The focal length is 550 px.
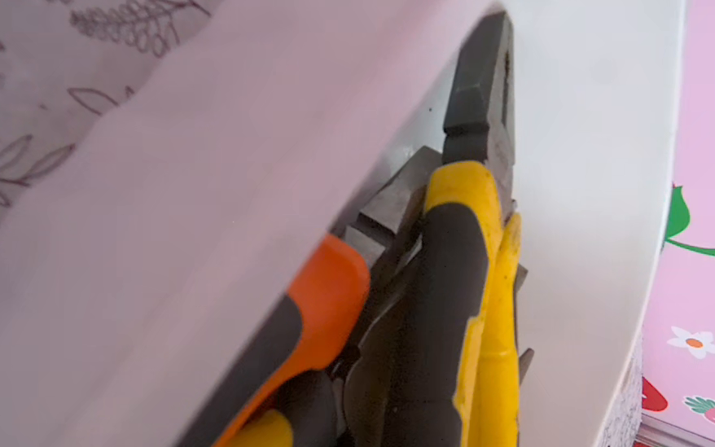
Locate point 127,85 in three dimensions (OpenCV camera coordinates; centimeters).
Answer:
(-4.0, -2.2, 10.4)

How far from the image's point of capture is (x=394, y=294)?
0.113 meters

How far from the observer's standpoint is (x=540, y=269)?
7.86 inches

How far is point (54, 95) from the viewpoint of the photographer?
96 mm

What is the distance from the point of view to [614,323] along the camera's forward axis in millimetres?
184

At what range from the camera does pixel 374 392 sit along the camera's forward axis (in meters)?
0.105

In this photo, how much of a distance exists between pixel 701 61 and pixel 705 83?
0.057 feet

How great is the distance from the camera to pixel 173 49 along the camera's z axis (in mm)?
109

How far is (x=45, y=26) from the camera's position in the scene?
0.306 feet

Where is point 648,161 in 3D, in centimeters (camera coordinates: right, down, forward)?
(9.3, -1.8, 16.7)

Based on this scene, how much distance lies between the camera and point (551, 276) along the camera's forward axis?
197mm

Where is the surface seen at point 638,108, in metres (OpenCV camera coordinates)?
(0.083, -0.031, 0.157)

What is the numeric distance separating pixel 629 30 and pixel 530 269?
0.287 feet

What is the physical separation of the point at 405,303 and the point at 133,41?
0.067 m

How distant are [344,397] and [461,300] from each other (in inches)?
1.09

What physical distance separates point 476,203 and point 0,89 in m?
0.082

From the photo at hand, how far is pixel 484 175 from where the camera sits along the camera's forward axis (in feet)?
0.380

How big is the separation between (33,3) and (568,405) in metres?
0.171
